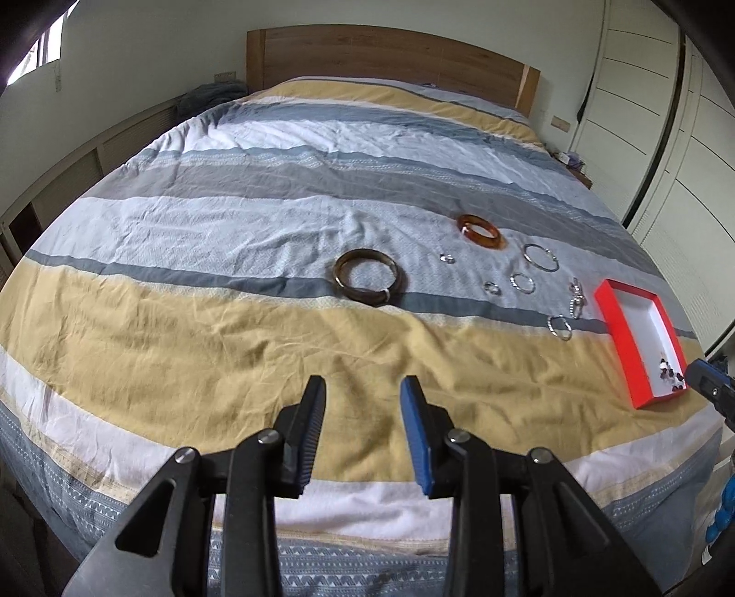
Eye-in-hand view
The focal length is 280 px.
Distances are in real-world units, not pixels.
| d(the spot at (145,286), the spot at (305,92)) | 1277 millimetres |
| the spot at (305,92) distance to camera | 1039 millimetres |
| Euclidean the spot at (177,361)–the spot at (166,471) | 200 millimetres |
